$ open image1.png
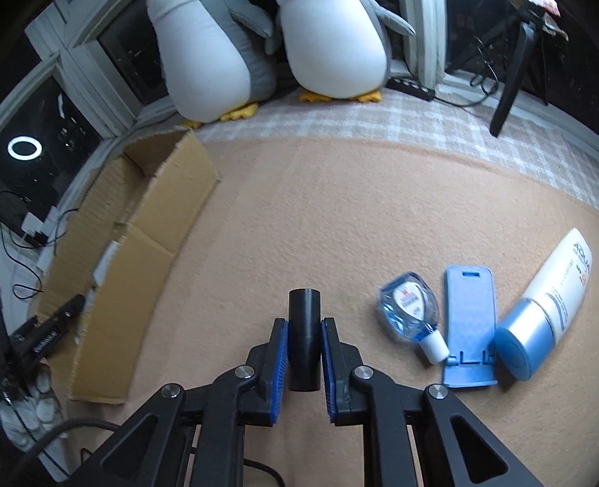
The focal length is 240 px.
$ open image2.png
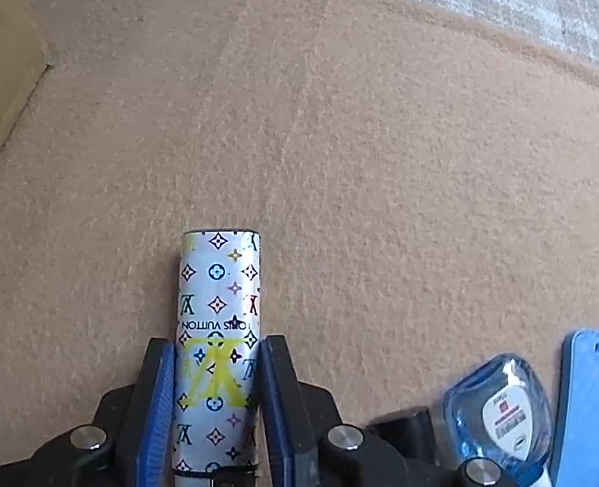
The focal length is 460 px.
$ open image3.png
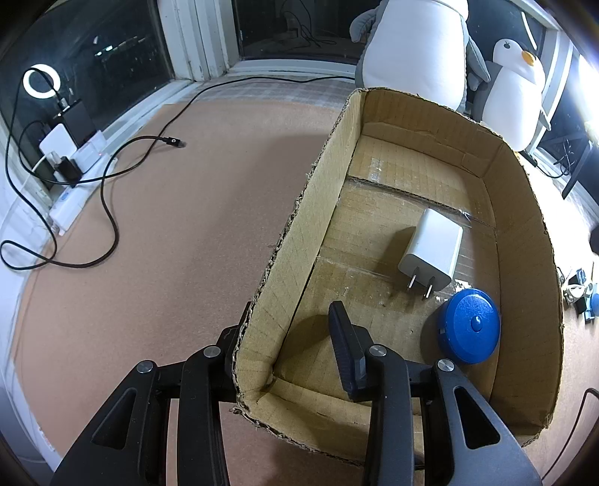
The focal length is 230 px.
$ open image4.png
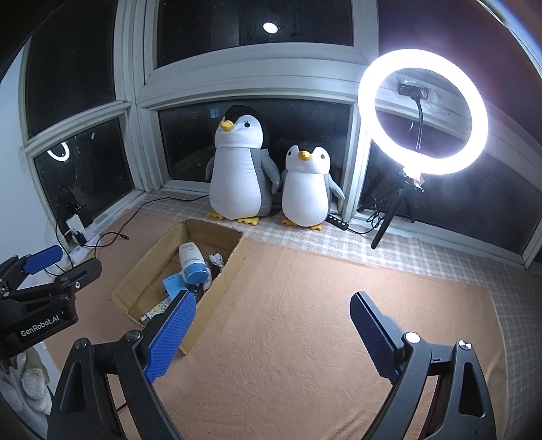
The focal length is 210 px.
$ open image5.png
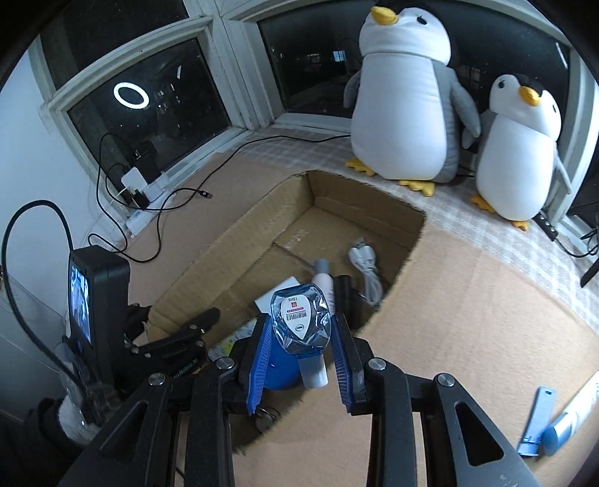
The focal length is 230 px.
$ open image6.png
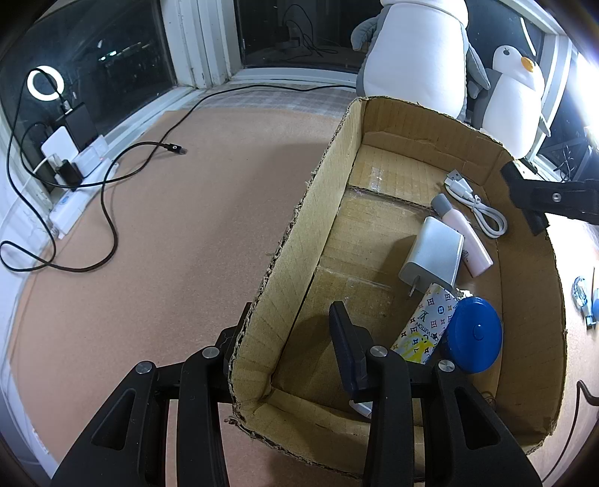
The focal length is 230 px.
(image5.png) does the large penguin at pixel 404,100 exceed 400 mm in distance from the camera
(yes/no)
no
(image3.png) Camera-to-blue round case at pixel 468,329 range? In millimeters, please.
101 mm
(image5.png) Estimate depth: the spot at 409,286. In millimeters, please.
220 mm
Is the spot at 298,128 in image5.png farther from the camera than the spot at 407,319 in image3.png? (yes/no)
yes
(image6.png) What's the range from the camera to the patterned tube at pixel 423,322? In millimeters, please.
102 mm
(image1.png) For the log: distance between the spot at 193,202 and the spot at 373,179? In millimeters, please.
157 mm
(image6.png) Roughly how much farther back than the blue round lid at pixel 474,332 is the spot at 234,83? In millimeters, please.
294 mm
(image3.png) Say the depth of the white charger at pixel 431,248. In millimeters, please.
124 mm
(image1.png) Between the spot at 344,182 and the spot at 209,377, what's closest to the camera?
the spot at 209,377
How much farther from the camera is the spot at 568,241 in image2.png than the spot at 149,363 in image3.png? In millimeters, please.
75 mm
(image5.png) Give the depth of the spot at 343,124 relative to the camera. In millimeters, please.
434 mm
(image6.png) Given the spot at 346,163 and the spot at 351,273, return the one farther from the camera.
the spot at 346,163
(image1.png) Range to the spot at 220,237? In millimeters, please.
198 mm
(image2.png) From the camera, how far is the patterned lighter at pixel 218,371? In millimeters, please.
109 mm
